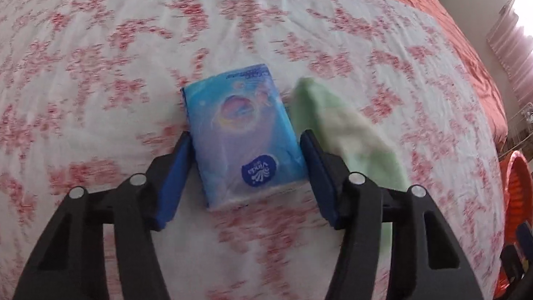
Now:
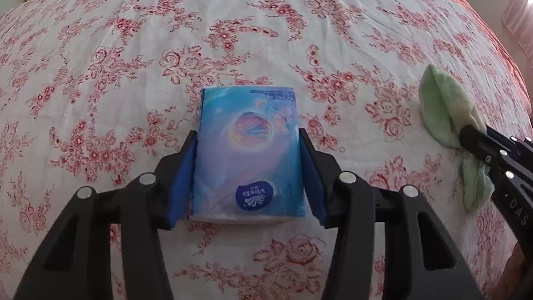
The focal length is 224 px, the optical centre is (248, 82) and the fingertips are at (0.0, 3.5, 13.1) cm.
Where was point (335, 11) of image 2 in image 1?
[248, 12]
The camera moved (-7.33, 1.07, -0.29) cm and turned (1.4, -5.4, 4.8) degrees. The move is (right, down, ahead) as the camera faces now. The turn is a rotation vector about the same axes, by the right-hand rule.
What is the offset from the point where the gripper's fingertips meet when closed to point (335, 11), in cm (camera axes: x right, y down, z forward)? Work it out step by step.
In image 1: (248, 12)
Lens distortion: too large to triangulate
Estimated depth ≈ 20.4 cm
Right of the camera ≈ 8.7 cm
Down from the camera ≈ -7.1 cm
From the fingertips = (right, down, depth) - fingertips = (8.7, -7.1, 20.4) - (0.0, 3.5, 13.1) = (8.7, -10.6, 7.3) cm
Would the fingertips close on that exact spot? no
